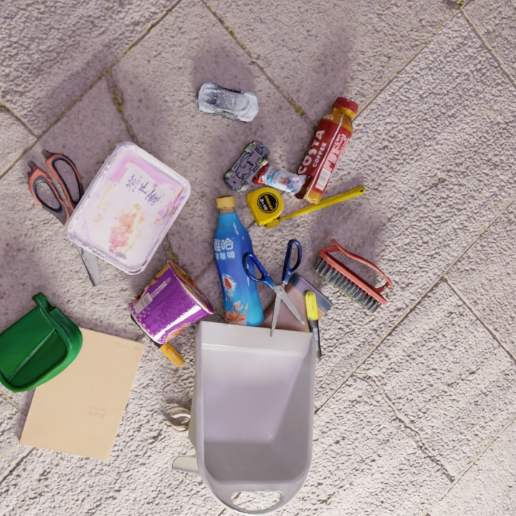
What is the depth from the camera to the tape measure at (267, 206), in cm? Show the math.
Edge pixels: (264, 187), (264, 225)
Real size across the view ≈ 6.3 cm
Apparent size = 225 − 187 = 38 px
Focal length ≈ 660 px
Depth = focal length × real size ÷ apparent size = 660 × 6.3 ÷ 38 = 109.4 cm
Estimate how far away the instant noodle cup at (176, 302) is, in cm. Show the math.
Edge pixels: (141, 329), (194, 282)
Real size across the view ≈ 11.2 cm
Apparent size = √((194 − 141)² + (329 − 282)²) = 71 px
Depth = focal length × real size ÷ apparent size = 660 × 11.2 ÷ 71 = 104.1 cm
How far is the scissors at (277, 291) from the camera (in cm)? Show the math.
Edge pixels: (250, 252), (273, 335)
Real size across the view ≈ 14.2 cm
Apparent size = √((273 − 250)² + (335 − 252)²) = 86 px
Depth = focal length × real size ÷ apparent size = 660 × 14.2 ÷ 86 = 109.0 cm
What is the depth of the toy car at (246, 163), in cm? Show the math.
Edge pixels: (264, 144), (229, 188)
Real size across the view ≈ 9.1 cm
Apparent size = √((264 − 229)² + (188 − 144)²) = 56 px
Depth = focal length × real size ÷ apparent size = 660 × 9.1 ÷ 56 = 107.2 cm
